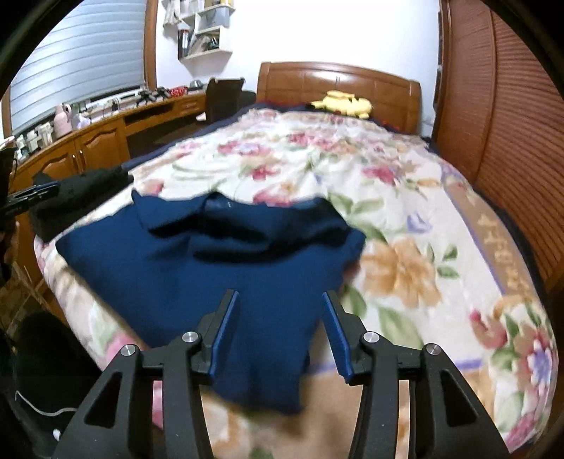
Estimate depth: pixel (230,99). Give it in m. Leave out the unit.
1.40
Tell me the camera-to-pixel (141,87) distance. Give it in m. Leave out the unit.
1.34
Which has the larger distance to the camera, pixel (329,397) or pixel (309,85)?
pixel (309,85)
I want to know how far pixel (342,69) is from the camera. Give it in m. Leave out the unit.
1.37
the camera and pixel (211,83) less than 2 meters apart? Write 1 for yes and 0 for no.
1
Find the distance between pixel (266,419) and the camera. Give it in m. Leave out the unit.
0.15
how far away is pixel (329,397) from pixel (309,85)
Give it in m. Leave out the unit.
2.01
